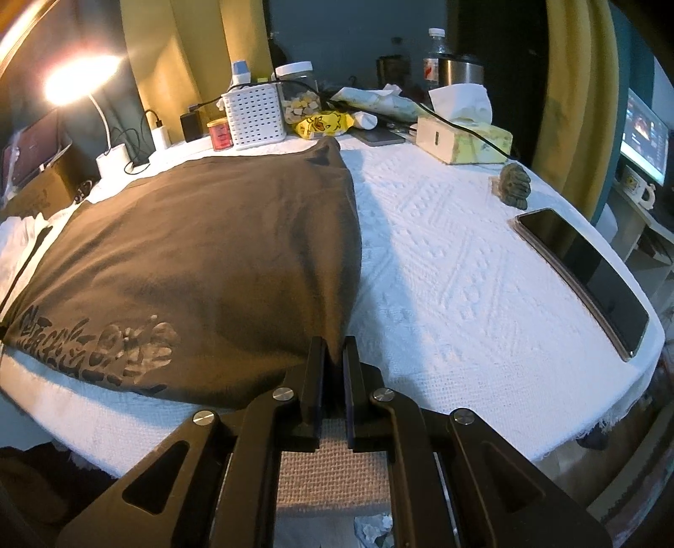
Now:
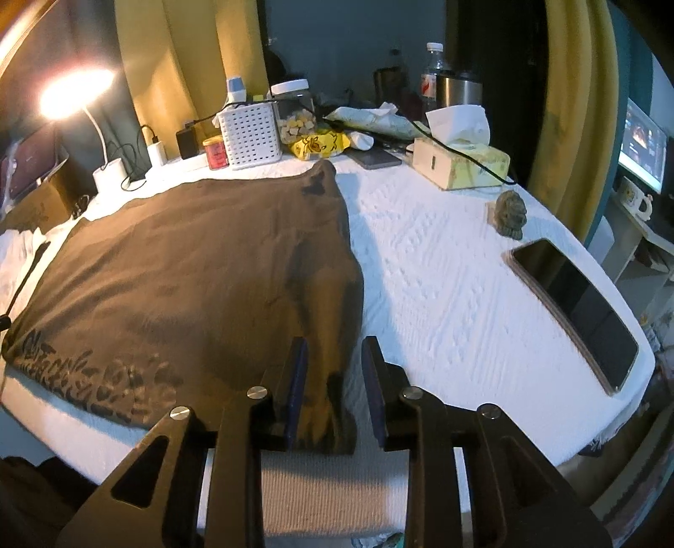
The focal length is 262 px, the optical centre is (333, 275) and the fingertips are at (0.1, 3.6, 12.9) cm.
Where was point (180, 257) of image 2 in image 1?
[183, 224]
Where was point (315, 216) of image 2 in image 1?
[320, 183]
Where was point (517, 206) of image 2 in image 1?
[521, 175]
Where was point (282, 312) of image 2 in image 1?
[287, 266]
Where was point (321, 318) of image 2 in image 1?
[326, 272]
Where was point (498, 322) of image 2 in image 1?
[509, 281]
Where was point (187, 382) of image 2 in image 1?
[185, 340]
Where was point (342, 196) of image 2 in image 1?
[347, 167]
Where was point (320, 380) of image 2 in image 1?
[326, 331]
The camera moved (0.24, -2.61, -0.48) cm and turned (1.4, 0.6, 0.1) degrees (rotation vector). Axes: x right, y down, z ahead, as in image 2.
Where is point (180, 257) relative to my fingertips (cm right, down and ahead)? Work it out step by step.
Same point in image 1: (183, 224)
Lens distortion: too large to triangulate
Depth ≈ 22.6 cm
Right of the camera ≈ -15.1 cm
Down from the camera ≈ -1.8 cm
Offset = (right, down, depth) - fingertips = (-15.1, -1.8, 22.6) - (0.1, 3.6, 12.9) = (-15.2, -5.4, 9.7) cm
Between the fingers? no
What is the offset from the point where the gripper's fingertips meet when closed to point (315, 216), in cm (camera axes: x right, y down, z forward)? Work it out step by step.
Same point in image 1: (320, 183)
Lens distortion: too large to triangulate
Depth ≈ 24.8 cm
Right of the camera = (x - centre x) · depth / focal length = (315 - 333) · 24.8 / 262 = -1.7 cm
Down from the camera = (y - centre y) · depth / focal length = (216 - 275) · 24.8 / 262 = -5.6 cm
Offset = (right, down, depth) - fingertips = (-1.7, -5.6, 24.8) - (0.1, 3.6, 12.9) = (-1.8, -9.2, 11.9) cm
Between the fingers? no
